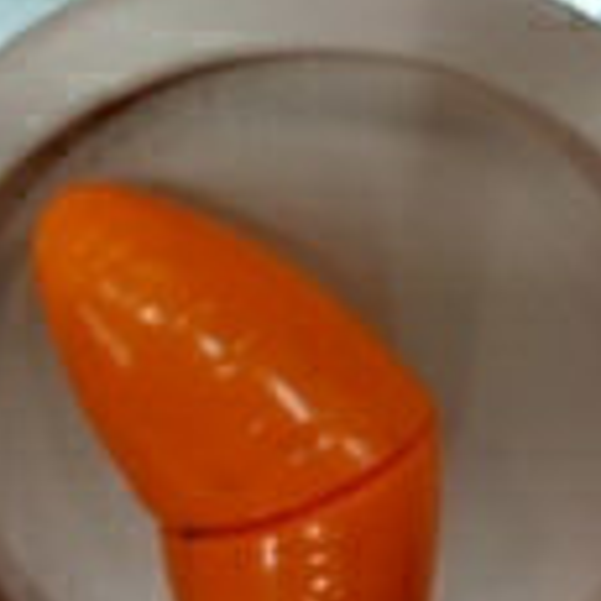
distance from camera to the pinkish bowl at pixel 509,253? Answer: 10.6 cm.
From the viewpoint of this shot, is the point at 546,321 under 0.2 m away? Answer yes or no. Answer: Yes.
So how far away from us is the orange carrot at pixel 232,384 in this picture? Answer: 8.0 cm.
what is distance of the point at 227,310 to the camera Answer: 8.7 cm.
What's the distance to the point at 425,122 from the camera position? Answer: 10.2 cm.
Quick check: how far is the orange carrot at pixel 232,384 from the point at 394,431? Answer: 1.8 cm.
